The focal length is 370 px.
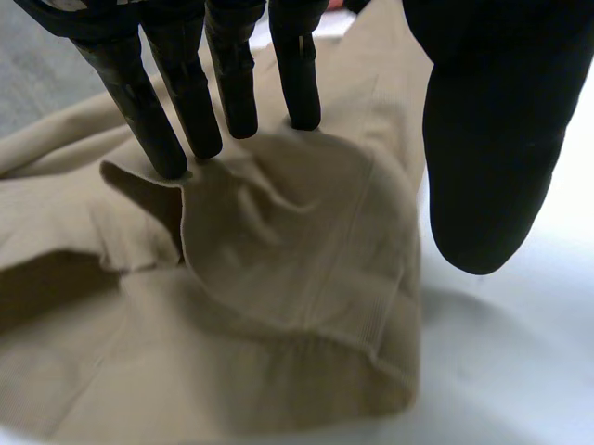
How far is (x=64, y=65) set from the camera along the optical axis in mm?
648

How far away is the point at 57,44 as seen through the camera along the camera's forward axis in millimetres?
634

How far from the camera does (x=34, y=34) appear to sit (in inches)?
24.06

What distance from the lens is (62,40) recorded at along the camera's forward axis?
638mm

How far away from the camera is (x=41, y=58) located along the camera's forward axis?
62.5 centimetres

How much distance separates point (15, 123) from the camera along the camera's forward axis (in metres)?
0.625

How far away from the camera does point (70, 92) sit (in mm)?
665
